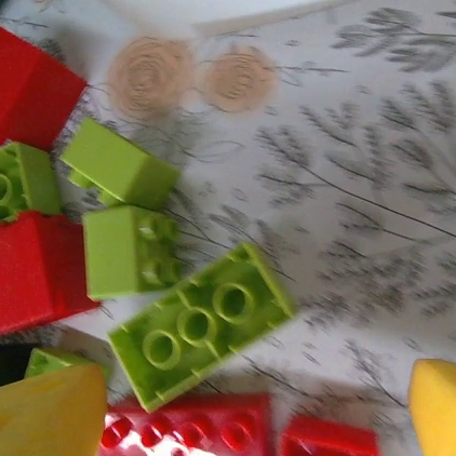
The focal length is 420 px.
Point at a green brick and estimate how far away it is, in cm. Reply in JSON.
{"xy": [233, 303], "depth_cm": 15.2}
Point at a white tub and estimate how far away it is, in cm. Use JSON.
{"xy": [178, 0], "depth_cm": 14.1}
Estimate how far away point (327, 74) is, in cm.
17.0
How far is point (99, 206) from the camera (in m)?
0.188
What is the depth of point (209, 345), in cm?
14.9
